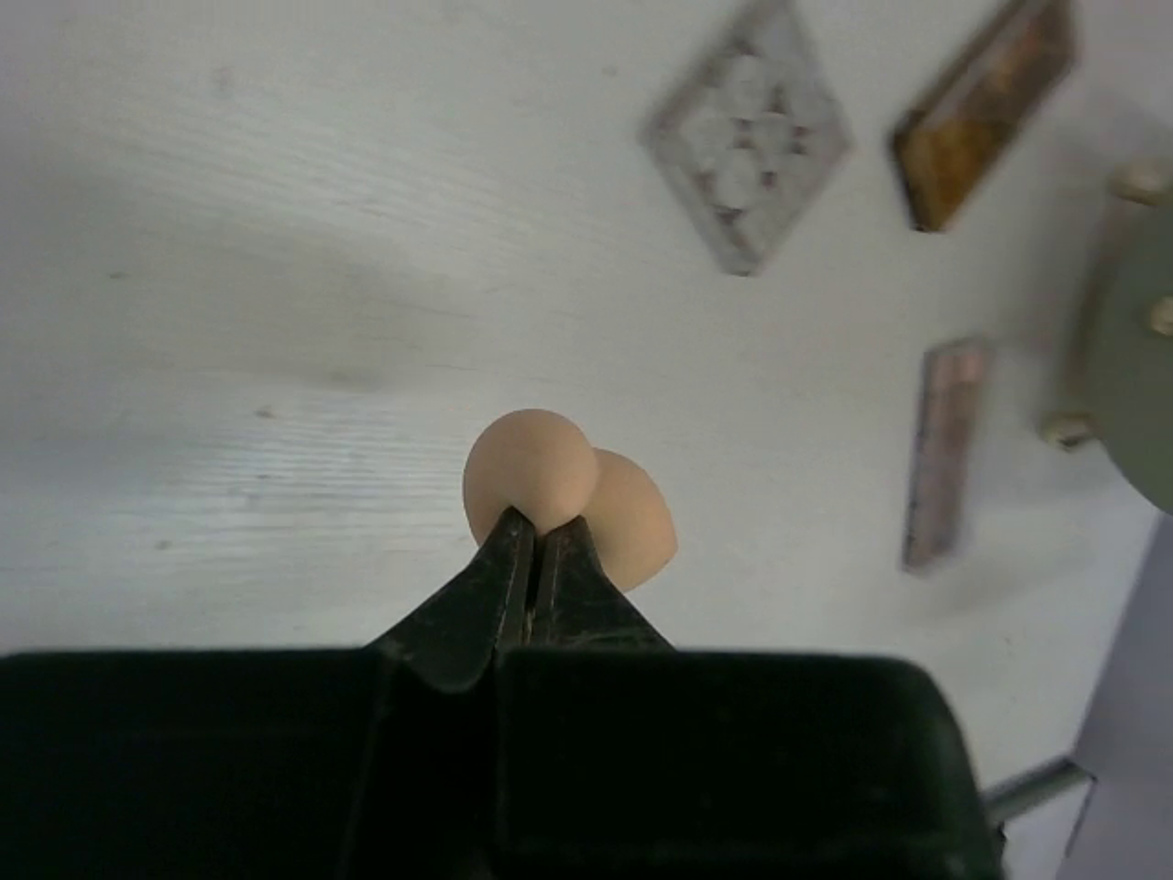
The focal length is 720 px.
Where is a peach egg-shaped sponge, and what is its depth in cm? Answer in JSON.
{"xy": [534, 473], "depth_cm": 13.8}
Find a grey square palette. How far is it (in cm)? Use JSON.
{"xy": [746, 132], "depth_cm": 27.0}
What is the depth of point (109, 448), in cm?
18.2
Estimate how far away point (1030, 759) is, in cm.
69.4
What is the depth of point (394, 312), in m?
0.217
